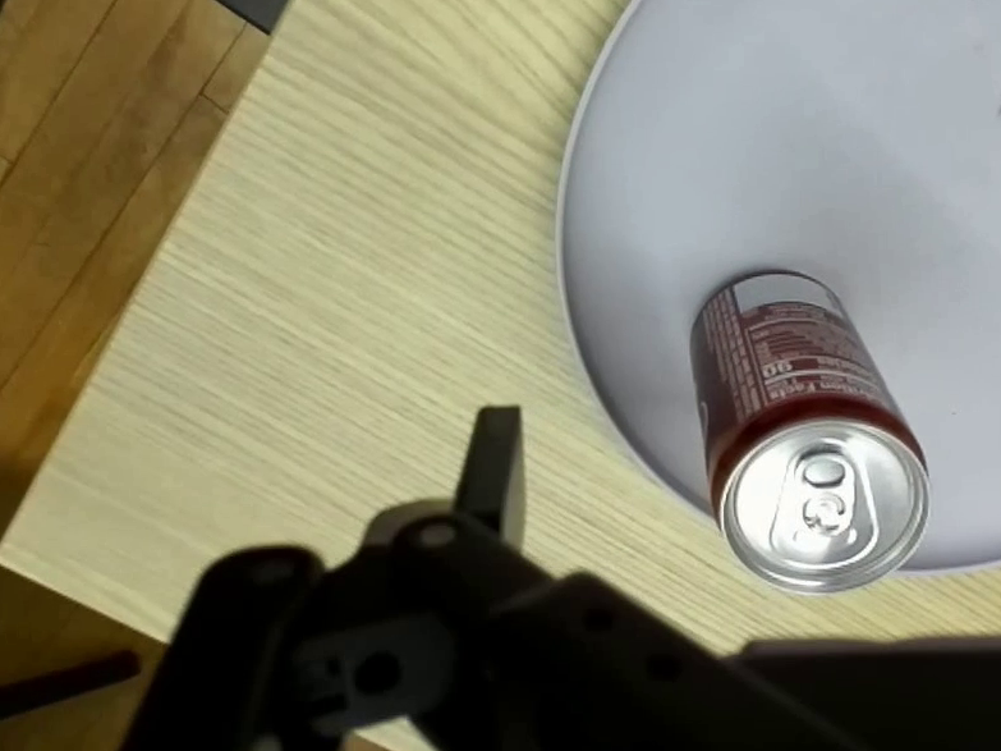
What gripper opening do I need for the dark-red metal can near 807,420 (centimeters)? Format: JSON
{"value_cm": 5.3}
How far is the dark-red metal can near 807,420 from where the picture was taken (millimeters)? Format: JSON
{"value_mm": 231}
